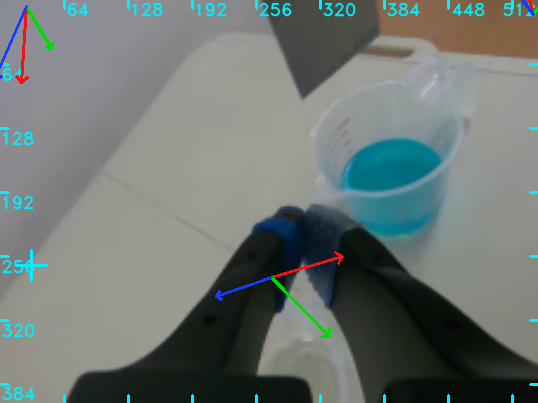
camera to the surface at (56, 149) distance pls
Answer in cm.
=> Roughly 55.0 cm.
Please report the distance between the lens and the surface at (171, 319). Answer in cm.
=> Roughly 31.1 cm.
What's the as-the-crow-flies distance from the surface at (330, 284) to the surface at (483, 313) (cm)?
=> Roughly 16.5 cm.
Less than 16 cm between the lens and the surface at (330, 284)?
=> Yes.
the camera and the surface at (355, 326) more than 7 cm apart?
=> Yes.
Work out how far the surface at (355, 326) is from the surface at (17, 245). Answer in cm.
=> Roughly 62.5 cm.
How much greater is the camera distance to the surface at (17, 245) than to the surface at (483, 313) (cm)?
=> Roughly 33.3 cm.
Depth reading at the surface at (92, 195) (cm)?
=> Roughly 45.4 cm.
